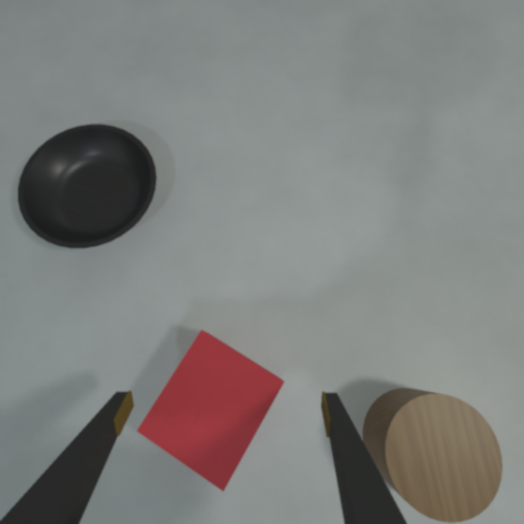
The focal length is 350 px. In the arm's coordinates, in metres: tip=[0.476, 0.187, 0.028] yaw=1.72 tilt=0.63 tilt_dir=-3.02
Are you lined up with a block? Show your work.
Block: pixel (211, 409)
Going straight down, the gripper lands at: (229, 394)
Offset right in the picture ≈ -0.008 m
Offset up in the picture ≈ -0.006 m
Picture right, in the arm's axes = (cos(yaw), sin(yaw)) = (cos(1.72), sin(1.72)) = (-0.149, 0.989)
Picture up, in the arm's axes = (-sin(yaw), cos(yaw)) = (-0.989, -0.149)
Move = offset right × picture right + offset up × picture up = -0.008 × (-0.149, 0.989) + (-0.006) × (-0.989, -0.149) = (0.007, -0.007) m
New position = tip + move = (0.476, 0.187) + (0.007, -0.007) = (0.483, 0.180) m
Distance to move = √(0.007² + (-0.007)²) = 0.010 m
Lined up (within 0.02 m)? 0.010 < 0.02, so yes
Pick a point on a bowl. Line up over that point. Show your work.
Bowl: pixel (87, 186)
Going straight down, the gripper lands at: (229, 394)
Offset right in the picture ≈ -0.089 m
Offset up in the picture ≈ 0.114 m
Picture right, in the arm's axes = (cos(yaw), sin(yaw)) = (cos(1.72), sin(1.72)) = (-0.149, 0.989)
Picture up, in the arm's axes = (-sin(yaw), cos(yaw)) = (-0.989, -0.149)
Move = offset right × picture right + offset up × picture up = -0.089 × (-0.149, 0.989) + 0.114 × (-0.989, -0.149) = (-0.099, -0.105) m
New position = tip + move = (0.476, 0.187) + (-0.099, -0.105) = (0.377, 0.082) m
Distance to move = √((-0.099)² + (-0.105)²) = 0.144 m
Lined up before moving (within 0.02 m)? 0.144 ≥ 0.02, so no
